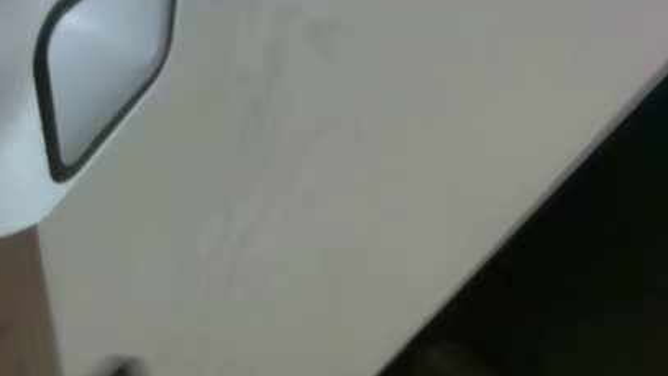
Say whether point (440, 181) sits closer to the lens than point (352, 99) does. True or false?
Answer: False
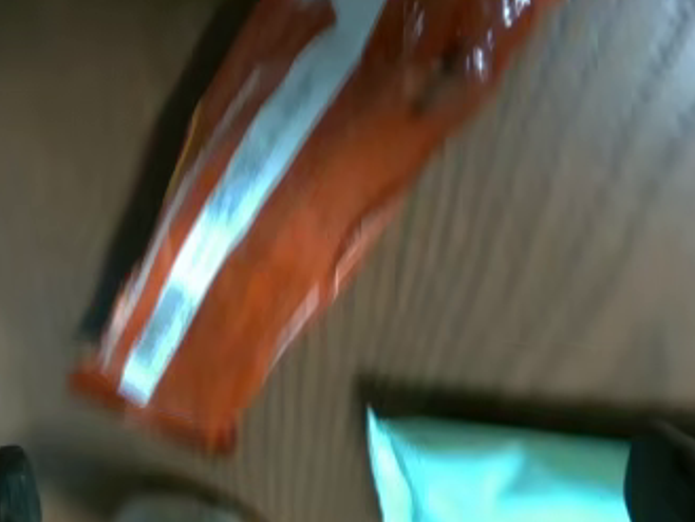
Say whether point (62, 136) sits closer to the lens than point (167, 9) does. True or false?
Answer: False
